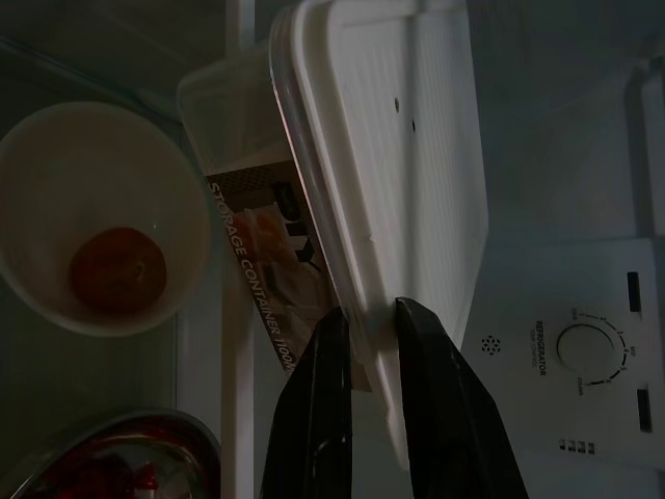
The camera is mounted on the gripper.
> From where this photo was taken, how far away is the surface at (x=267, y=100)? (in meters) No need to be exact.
0.09 meters
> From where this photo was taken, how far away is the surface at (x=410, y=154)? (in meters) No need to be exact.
0.14 meters
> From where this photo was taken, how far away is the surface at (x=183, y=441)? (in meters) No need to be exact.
0.32 meters
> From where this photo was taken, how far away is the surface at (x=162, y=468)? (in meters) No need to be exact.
0.32 meters
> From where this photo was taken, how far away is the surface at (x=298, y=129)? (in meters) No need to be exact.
0.09 meters
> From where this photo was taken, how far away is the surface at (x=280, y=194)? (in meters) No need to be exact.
0.10 meters
